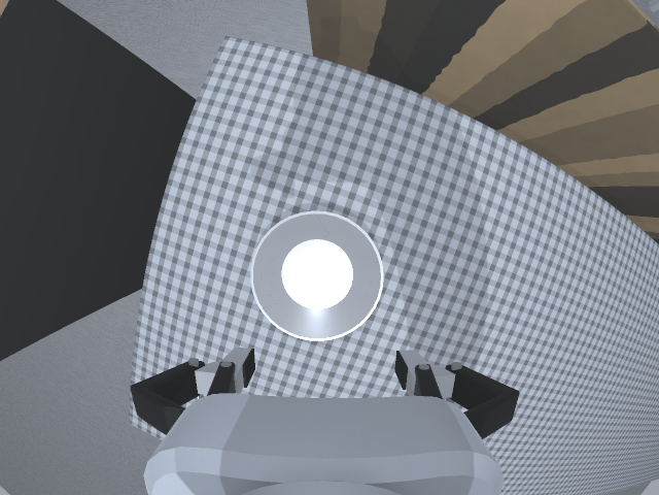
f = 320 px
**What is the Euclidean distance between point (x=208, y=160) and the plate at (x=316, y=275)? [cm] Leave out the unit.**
18.8

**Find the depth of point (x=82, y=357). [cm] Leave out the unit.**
130.7

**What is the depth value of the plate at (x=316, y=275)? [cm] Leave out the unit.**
36.7

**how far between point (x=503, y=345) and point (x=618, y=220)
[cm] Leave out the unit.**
28.3

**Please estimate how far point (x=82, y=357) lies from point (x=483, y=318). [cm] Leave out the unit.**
187.0

